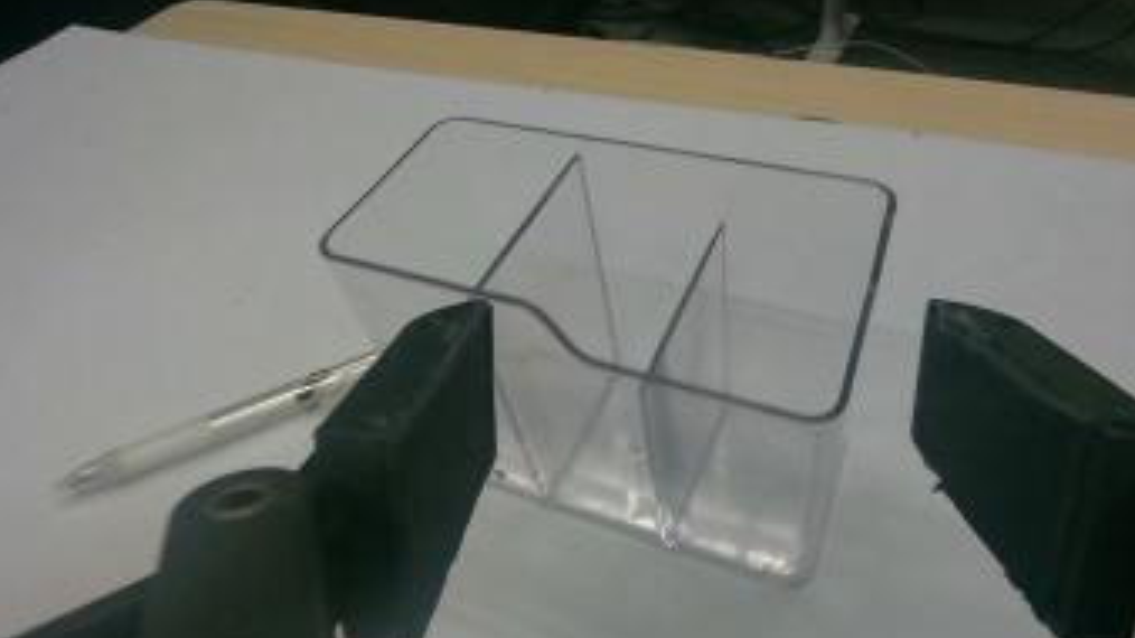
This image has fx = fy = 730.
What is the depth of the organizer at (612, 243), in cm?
22.4
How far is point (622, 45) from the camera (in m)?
0.485
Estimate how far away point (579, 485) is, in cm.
21.4
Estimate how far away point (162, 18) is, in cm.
59.0
